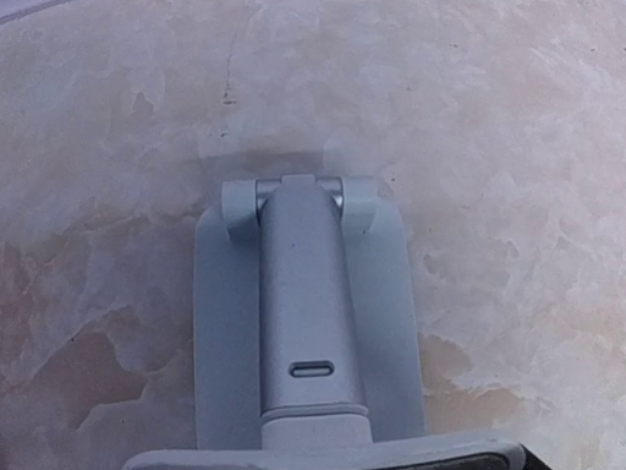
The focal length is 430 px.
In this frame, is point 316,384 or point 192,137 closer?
point 316,384

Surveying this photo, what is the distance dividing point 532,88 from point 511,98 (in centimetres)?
1.5

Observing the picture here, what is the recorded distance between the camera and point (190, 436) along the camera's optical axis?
4.63 inches

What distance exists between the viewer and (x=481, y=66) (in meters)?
0.175

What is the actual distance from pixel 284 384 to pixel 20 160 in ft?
0.496

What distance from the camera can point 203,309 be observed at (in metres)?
0.127

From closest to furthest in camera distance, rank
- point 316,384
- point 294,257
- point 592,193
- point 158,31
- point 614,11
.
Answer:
point 316,384
point 294,257
point 592,193
point 158,31
point 614,11

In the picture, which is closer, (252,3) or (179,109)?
(179,109)

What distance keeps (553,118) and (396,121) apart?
2.94 inches

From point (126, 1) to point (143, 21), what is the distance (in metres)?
0.023

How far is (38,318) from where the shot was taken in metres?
0.129

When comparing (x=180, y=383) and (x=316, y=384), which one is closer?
(x=316, y=384)

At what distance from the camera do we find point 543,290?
13.8cm

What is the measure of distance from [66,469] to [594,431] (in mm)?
182

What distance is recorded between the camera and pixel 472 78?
0.172 metres

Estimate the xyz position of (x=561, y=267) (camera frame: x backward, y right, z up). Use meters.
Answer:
(-0.142, 0.092, -0.011)

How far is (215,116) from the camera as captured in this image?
159 millimetres

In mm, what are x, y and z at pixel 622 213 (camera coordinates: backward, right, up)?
(-151, 132, 11)

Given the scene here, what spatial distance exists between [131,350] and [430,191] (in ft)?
0.379

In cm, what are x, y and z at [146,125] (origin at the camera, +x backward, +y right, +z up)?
(-15.8, -6.5, 4.3)

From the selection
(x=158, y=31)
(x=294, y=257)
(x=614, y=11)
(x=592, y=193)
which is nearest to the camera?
(x=294, y=257)

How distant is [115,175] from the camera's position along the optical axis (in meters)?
0.149

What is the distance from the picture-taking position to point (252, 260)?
0.438 feet
